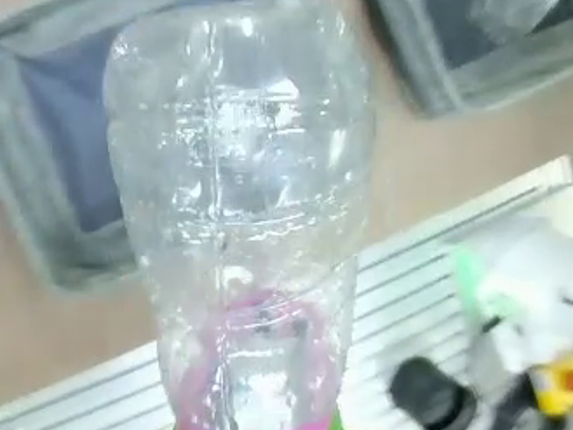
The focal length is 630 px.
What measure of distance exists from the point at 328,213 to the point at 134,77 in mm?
36

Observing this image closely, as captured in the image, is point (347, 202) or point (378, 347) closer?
point (347, 202)

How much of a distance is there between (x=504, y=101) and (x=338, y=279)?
49.2 centimetres

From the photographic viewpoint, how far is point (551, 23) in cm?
63.8

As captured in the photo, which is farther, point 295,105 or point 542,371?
point 542,371

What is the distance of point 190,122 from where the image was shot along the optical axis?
9.0 centimetres

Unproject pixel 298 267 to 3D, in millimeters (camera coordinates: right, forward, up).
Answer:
(2, 100, -8)

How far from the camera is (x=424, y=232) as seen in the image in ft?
2.66

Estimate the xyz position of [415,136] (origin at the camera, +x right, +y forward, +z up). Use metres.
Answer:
(0.128, 0.613, 0.077)

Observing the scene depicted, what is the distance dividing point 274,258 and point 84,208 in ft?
1.48

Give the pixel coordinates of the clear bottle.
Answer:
[244,211]

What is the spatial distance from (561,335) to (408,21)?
464 mm

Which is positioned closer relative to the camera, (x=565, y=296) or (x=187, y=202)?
(x=187, y=202)

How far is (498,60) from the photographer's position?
62.3cm

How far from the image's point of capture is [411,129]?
2.003ft

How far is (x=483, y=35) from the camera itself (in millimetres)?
616

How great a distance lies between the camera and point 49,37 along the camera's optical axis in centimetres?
48.0

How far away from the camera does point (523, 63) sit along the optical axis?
24.67 inches
